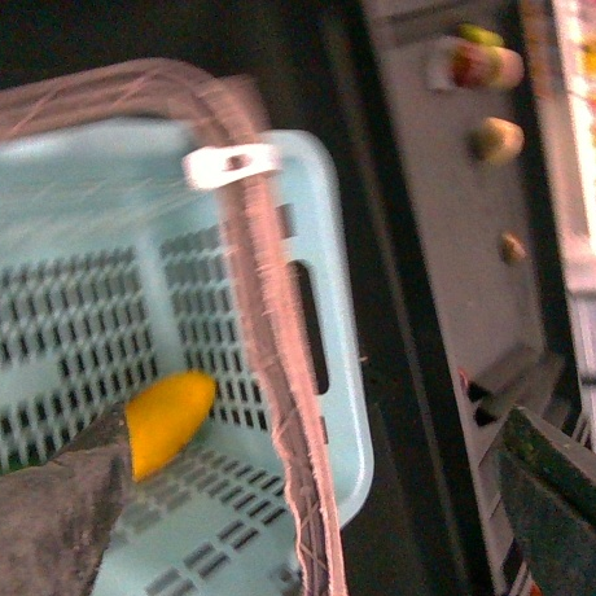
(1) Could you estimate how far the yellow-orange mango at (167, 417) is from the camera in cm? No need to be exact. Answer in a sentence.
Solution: The yellow-orange mango at (167, 417) sits about 42cm away.
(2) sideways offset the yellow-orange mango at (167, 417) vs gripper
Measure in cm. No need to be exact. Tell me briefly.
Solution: Looks like 9cm to the left.
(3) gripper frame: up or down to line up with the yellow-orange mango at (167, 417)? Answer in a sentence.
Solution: The gripper should go down.
